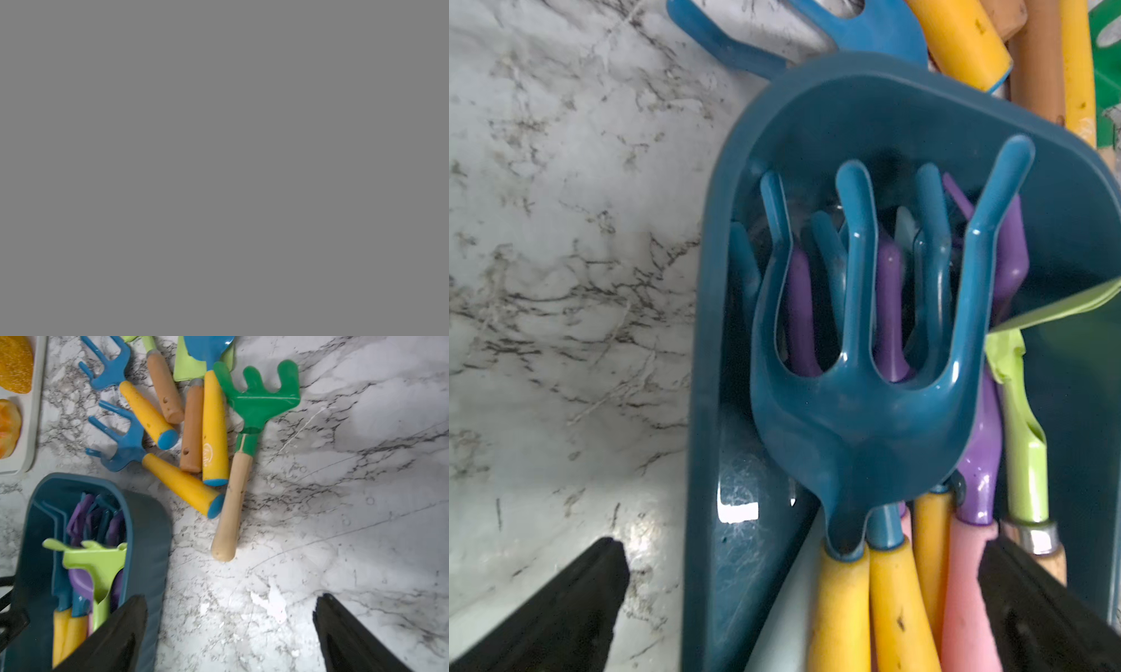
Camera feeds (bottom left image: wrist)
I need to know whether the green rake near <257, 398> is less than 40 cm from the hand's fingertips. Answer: yes
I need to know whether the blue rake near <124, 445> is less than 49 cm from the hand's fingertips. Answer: yes
